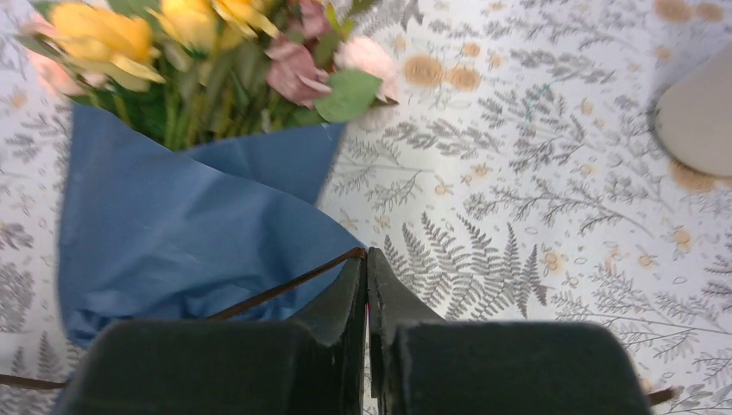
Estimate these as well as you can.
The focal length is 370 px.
In this picture, how far from the camera is pixel column 218, row 155? 231 mm
Please compare pixel column 621, row 86 and pixel column 709, row 238 and say which is nearer to the camera. Pixel column 709, row 238
Pixel column 43, row 223 is less than 700 mm from camera, true? Return a boolean. True
What's the depth of pixel column 590, row 229 in this frame? 313 mm
Tell me which of pixel column 625, row 331 and pixel column 242, row 309 sits nearer to the lens. Pixel column 242, row 309
How far apart, point to point, are pixel column 590, row 229 and pixel column 43, row 223? 457 mm
